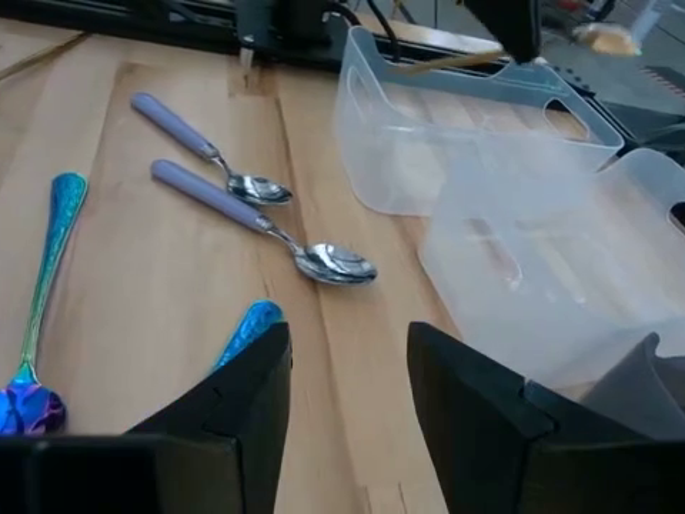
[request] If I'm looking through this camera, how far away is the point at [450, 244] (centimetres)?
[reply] 31.7
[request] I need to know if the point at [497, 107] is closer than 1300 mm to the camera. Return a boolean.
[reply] true
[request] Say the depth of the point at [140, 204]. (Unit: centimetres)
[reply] 28.0
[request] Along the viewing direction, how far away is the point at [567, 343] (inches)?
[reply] 8.9
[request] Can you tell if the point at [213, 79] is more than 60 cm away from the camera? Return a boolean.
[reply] false
